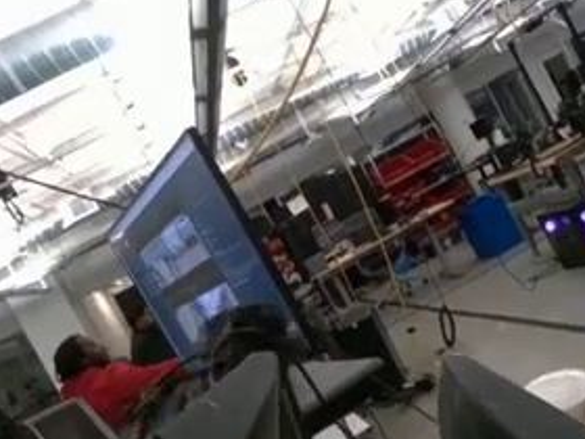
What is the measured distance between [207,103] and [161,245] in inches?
116.07

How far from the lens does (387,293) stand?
5463mm

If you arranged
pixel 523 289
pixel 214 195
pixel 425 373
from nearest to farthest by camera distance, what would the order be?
pixel 214 195 < pixel 425 373 < pixel 523 289

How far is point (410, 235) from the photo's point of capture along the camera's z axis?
5.568 metres

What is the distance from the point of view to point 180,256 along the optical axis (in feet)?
4.658

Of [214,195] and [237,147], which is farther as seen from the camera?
[237,147]

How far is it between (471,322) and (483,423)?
16.305ft

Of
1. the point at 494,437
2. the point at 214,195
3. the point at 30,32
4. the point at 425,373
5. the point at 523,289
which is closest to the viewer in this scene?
the point at 494,437

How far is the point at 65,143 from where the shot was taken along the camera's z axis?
16.471ft

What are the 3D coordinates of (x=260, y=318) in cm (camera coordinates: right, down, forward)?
(-4.0, 12.5, 84.1)

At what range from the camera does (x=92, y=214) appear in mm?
5154

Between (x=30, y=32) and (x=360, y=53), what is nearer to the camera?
(x=30, y=32)

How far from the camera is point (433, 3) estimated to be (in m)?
5.269

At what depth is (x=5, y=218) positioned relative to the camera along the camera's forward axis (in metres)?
5.033

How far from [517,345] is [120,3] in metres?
2.962

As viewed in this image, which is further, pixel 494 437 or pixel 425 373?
pixel 425 373

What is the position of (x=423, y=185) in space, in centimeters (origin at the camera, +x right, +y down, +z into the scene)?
(104.1, -26.6, 541.2)

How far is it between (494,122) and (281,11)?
6.147 ft

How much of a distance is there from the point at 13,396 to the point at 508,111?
438.9 centimetres

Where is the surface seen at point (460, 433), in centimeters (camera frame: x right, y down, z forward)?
(2.3, 3.0, 9.2)

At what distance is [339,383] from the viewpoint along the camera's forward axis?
1.314 m

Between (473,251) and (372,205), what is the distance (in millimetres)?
1052

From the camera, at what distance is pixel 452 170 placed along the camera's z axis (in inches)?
214.51
